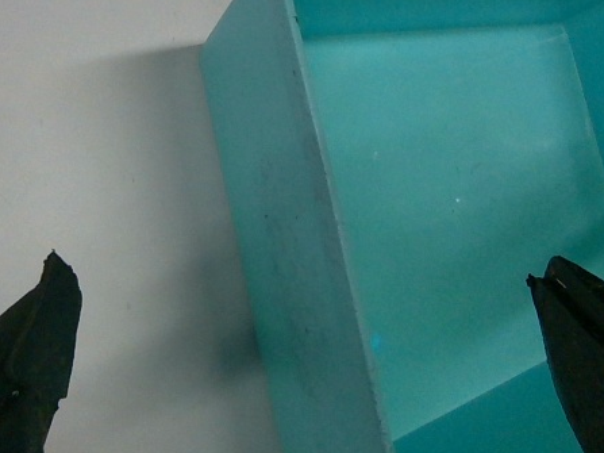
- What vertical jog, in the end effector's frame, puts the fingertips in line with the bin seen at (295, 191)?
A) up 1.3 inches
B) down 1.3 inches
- B
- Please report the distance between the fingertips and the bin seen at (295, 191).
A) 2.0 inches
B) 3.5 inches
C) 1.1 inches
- B
